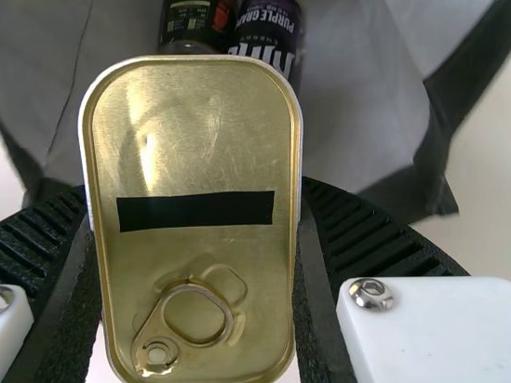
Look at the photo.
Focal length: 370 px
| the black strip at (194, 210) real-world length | 0.040 m |
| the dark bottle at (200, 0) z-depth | 0.300 m |
